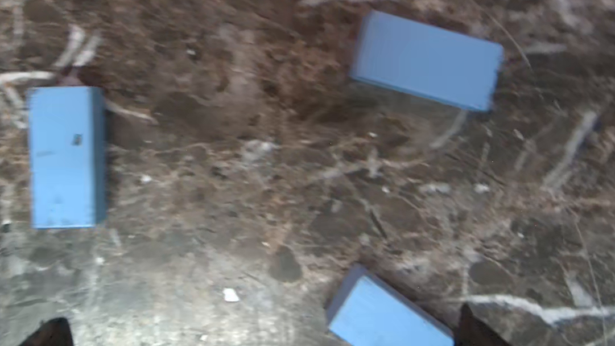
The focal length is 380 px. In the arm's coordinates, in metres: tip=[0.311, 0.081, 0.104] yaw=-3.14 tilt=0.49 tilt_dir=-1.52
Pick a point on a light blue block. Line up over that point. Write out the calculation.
Light blue block: at (66, 109)
Going straight down, the gripper lands at: (265, 233)
Offset right in the image: about -0.091 m
Offset up in the image: about 0.054 m
Image right, in the arm's axes = (cos(yaw), sin(yaw)) = (cos(-3.14), sin(-3.14)) = (-1.000, -0.002)
Image up, in the arm's axes = (-sin(yaw), cos(yaw)) = (0.002, -1.000)
Move = offset right * image right + offset up * image up = -0.091 * (-1.000, -0.002) + 0.054 * (0.002, -1.000) = (0.091, -0.054) m
Goal = tip + move = (0.311, 0.081) + (0.091, -0.054) = (0.402, 0.027) m
Length of the move = sqrt(0.091^2 + (-0.054)^2) = 0.106 m
Lined up to begin with (within 0.02 m)? 0.106 >= 0.02, so no
